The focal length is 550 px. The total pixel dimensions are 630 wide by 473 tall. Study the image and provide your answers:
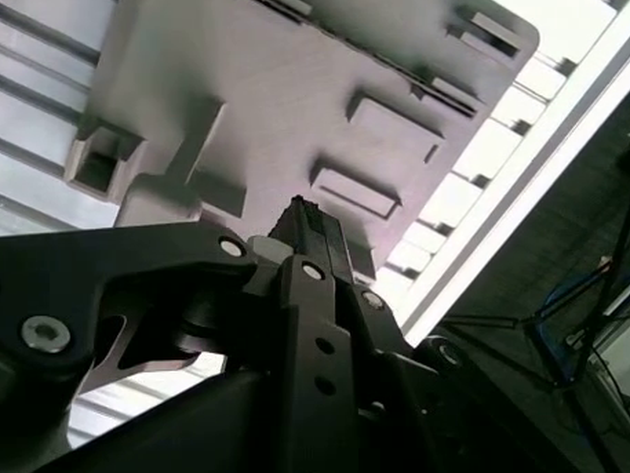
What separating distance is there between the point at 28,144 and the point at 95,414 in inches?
9.56

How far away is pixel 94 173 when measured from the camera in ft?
1.030

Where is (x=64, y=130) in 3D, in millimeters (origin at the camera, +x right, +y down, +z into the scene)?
(-158, -67, 334)

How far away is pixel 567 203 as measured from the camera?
1.273 meters

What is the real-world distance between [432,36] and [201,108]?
136 millimetres

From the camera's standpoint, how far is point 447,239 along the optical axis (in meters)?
0.382

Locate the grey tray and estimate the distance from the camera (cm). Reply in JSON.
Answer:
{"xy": [284, 94], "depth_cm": 32.3}

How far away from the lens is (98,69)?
0.314m

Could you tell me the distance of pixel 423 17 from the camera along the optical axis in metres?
0.307

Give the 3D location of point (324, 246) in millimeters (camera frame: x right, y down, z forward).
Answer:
(2, 3, 145)

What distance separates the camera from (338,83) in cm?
32.1

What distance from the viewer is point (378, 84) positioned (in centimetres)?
32.2

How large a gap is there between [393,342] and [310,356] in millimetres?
31

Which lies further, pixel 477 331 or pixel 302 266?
pixel 477 331

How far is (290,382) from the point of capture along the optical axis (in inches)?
3.15

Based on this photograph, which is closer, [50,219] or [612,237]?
[50,219]

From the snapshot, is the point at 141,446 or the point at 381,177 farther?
the point at 381,177

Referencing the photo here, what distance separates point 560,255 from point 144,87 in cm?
122.9
